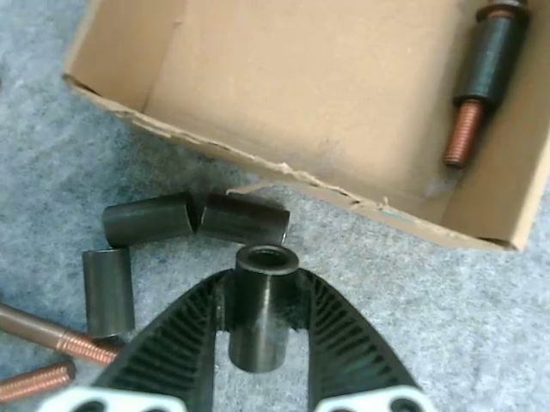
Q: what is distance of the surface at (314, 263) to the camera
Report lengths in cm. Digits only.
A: 17.1
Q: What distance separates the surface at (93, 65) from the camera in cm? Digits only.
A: 13.1
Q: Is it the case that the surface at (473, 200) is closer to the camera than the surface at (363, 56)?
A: yes
